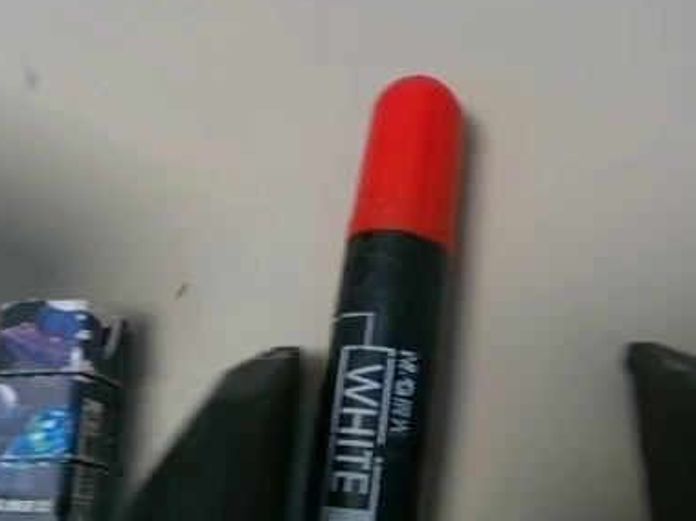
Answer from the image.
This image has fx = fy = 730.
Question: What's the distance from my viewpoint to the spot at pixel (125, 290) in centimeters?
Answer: 14.3 centimeters

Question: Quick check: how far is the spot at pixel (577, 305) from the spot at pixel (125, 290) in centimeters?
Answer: 8.5 centimeters

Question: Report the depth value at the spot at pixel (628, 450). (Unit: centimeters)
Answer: 11.6 centimeters

